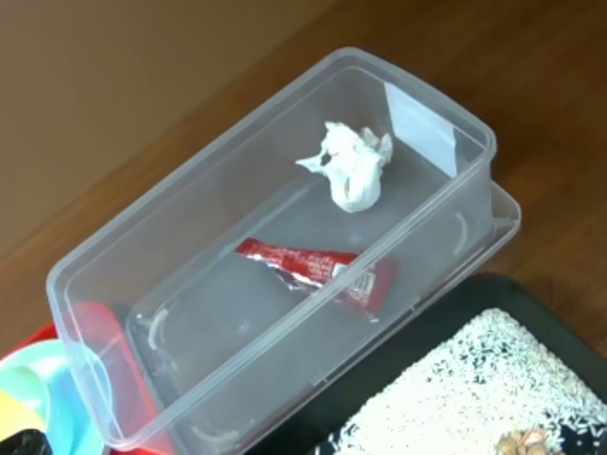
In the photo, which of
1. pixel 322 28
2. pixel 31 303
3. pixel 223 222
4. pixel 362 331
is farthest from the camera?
pixel 322 28

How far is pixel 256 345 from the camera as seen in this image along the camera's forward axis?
0.339 m

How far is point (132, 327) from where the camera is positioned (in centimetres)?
50.5

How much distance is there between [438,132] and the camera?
0.425m

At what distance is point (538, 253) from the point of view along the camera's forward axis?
1.358 ft

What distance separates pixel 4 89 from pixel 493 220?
1.561 feet

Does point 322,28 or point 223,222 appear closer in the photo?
point 223,222

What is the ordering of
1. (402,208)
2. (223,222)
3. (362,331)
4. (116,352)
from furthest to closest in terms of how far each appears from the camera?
(223,222)
(402,208)
(116,352)
(362,331)

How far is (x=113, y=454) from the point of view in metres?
0.445

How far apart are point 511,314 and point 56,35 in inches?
19.29

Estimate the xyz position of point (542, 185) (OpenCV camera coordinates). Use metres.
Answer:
(0.193, -0.033, 0.447)

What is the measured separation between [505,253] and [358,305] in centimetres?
12.7

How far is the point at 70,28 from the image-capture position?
1.842 ft

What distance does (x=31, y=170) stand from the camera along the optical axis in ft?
2.040

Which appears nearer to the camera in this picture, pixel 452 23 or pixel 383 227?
pixel 383 227

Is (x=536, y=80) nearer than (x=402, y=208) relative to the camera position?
No

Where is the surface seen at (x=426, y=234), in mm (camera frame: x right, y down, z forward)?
(82, 5, 370)

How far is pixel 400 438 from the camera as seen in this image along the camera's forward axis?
1.212 feet

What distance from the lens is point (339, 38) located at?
0.658 meters

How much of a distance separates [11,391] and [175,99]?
0.360 m

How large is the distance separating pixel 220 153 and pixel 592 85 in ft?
1.076

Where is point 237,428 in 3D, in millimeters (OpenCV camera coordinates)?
(-47, 146, 402)

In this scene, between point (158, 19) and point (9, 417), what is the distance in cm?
40.8
